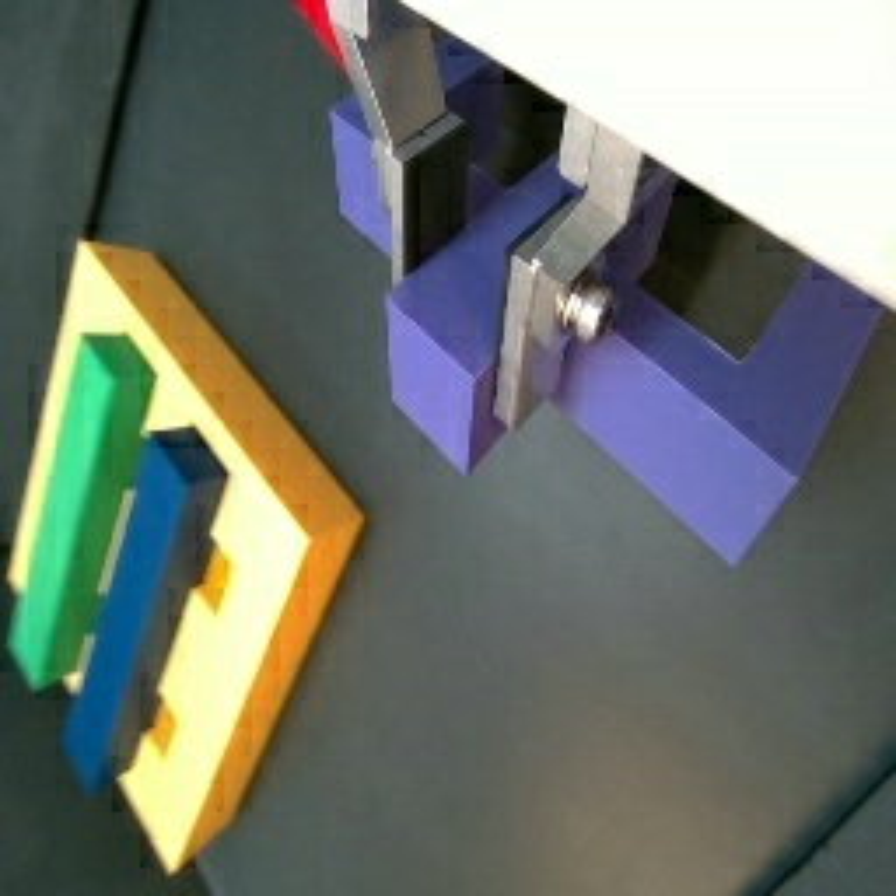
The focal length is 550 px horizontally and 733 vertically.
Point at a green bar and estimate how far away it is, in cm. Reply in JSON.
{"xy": [96, 463], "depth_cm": 32.9}
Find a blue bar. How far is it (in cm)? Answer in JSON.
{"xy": [166, 547], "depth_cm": 29.9}
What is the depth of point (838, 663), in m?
0.23
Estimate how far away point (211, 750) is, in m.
0.34
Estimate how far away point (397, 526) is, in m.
0.32
